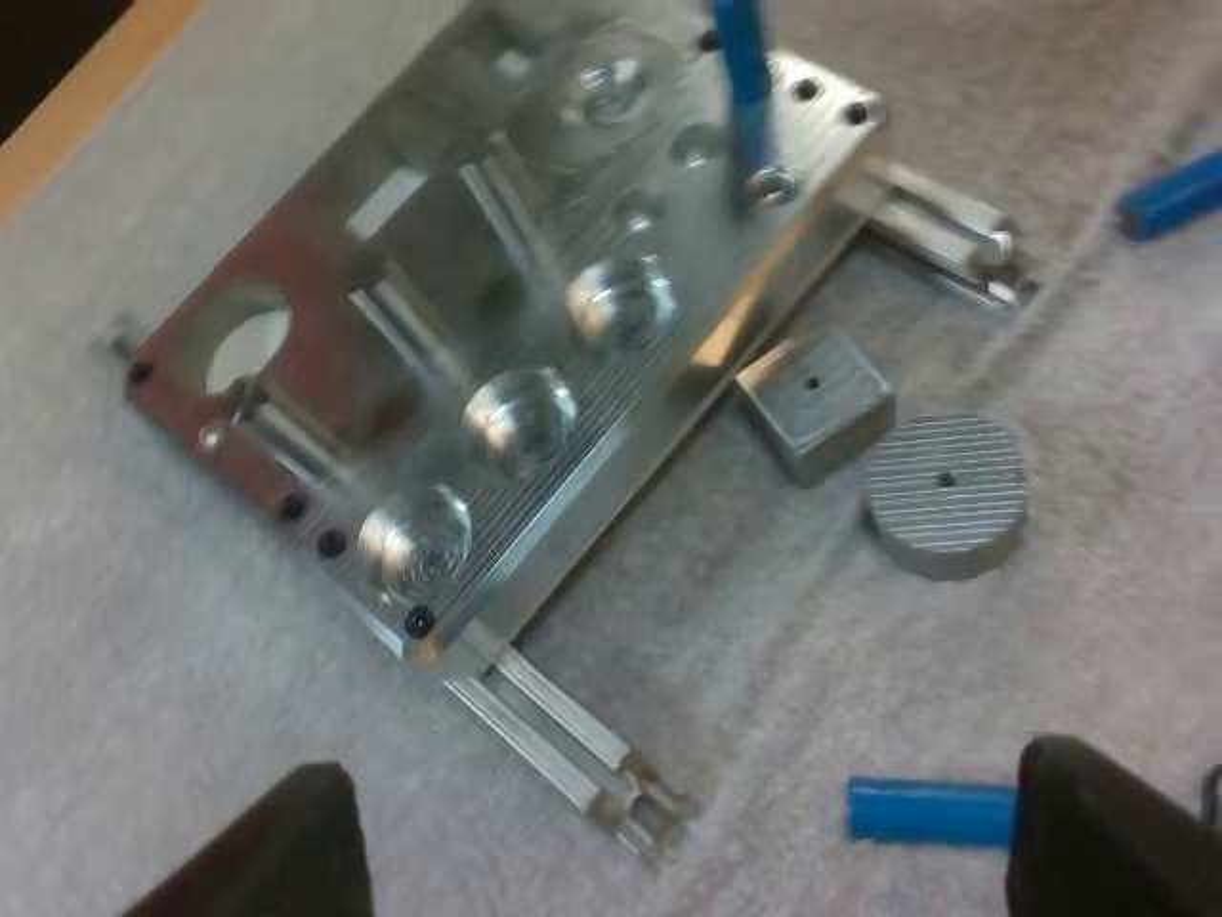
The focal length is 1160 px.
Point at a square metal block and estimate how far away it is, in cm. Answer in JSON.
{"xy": [821, 402], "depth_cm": 39.2}
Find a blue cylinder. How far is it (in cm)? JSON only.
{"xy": [888, 810], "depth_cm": 34.8}
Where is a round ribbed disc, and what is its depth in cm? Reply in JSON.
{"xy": [948, 476], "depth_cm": 37.1}
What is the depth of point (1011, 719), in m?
0.364
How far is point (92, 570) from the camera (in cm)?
48.6
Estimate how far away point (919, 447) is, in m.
0.378
